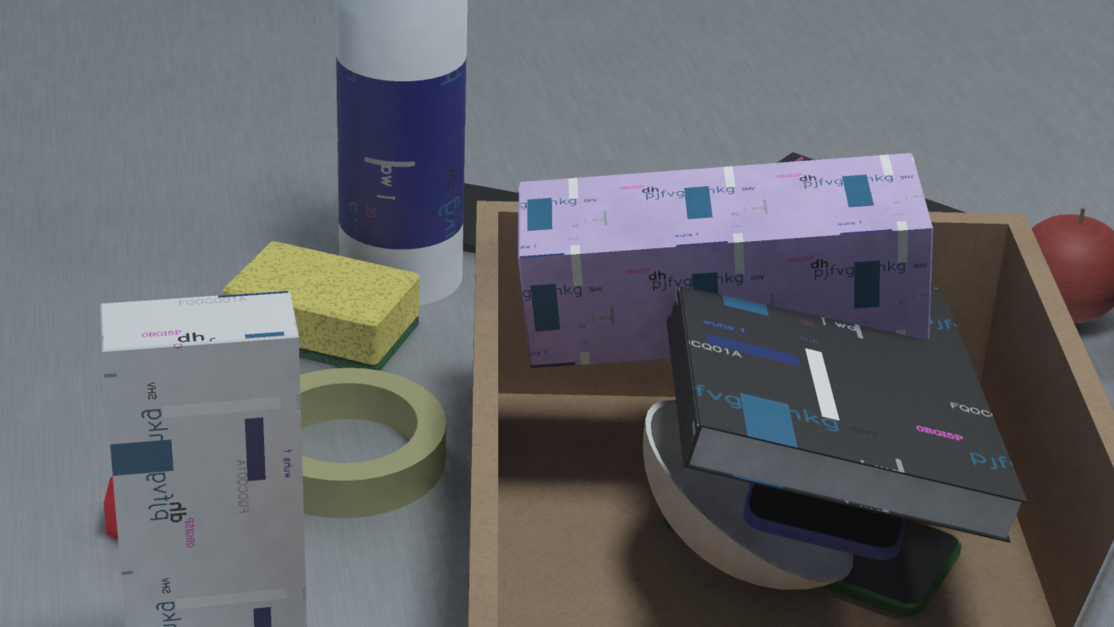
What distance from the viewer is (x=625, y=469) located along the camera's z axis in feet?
3.673

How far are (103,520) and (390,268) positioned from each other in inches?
9.78

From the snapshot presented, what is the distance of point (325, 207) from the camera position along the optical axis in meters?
1.364

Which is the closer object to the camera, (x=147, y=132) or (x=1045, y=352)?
(x=1045, y=352)

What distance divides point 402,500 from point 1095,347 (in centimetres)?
44.5

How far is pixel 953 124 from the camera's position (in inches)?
59.41

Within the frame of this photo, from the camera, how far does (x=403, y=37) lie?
1.169m

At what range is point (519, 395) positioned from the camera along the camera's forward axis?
1.177 metres

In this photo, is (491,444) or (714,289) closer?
(491,444)

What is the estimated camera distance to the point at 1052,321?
104.2cm

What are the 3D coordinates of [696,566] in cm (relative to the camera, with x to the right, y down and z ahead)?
(7.1, 12.8, 105.0)

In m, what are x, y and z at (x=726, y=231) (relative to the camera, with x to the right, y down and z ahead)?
(0.083, -0.040, 1.018)

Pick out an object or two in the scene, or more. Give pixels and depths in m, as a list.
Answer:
- sponge [337,303]: 1.192 m
- book [840,411]: 0.947 m

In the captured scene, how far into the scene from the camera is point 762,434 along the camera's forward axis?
906 millimetres

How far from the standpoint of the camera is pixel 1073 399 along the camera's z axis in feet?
3.283

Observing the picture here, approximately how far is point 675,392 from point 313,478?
21.1cm

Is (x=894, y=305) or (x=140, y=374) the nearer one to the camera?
(x=140, y=374)

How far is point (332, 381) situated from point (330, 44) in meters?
0.507
